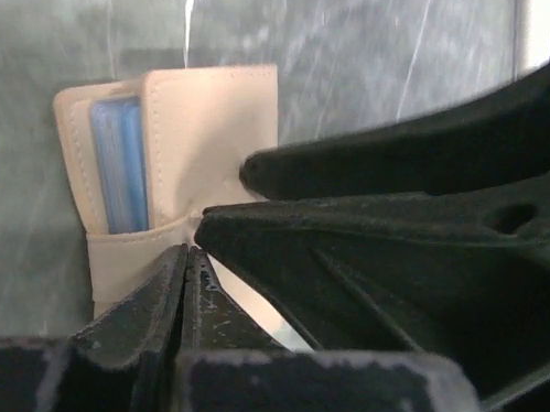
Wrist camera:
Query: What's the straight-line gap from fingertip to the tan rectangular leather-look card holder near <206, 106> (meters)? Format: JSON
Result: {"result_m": 0.047}
